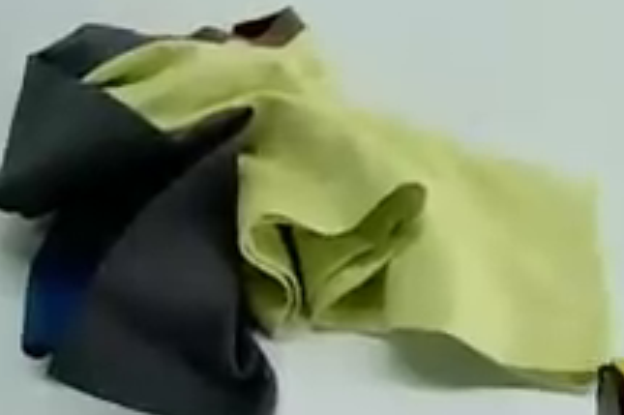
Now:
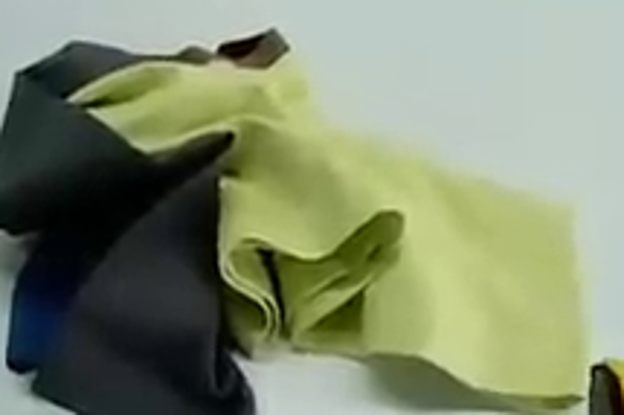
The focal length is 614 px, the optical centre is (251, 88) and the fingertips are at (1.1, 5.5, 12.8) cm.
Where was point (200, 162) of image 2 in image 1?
[216, 139]
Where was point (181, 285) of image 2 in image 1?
[200, 264]
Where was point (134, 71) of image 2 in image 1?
[149, 50]
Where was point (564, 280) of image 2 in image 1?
[587, 255]
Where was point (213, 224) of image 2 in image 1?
[232, 202]
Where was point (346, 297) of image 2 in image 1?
[368, 274]
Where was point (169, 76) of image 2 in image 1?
[184, 55]
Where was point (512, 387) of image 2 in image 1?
[536, 362]
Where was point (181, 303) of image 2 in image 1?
[200, 281]
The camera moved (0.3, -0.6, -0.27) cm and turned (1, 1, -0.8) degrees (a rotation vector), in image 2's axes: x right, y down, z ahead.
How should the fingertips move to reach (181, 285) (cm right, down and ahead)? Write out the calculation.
Match in image 1: (200, 264)
Lens distortion: too large to triangulate
Depth by eye ≈ 22.9 cm
Right of the camera ≈ -2.7 cm
Down from the camera ≈ 7.7 cm
Offset = (right, down, depth) - fingertips = (-2.7, 7.7, 22.9) - (1.1, 5.5, 12.8) = (-3.8, 2.2, 10.1) cm
Would the fingertips close on that exact spot? no
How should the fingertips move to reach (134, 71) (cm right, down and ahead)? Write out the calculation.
Match in image 1: (149, 50)
Lens distortion: small
With the camera's turn undone = (149, 50) rotated by (-1, -1, 0.8) degrees = (139, 59)
Parallax in y = 59 - 71 = -12 px
Pixels from centre = 59 - 88 = -29 px
Depth = (focal length × move down - pixels from centre × move ahead) / parallax = (614 × (-0.6) - (-29) × (-0.27)) / (-12) = (-368.4 - 7.83) / (-12) = -376.23 / (-12) = 31.4 cm
Right of the camera = (x - centre x) × depth / focal length = (134 - 251) × 31.4 / 614 = -6.0 cm
Down from the camera = (y - centre y) × depth / focal length = (71 - 88) × 31.4 / 614 = -0.9 cm
Offset = (right, down, depth) - fingertips = (-6.0, -0.9, 31.4) - (1.1, 5.5, 12.8) = (-7.1, -6.4, 18.6) cm
Would the fingertips close on that exact spot? no
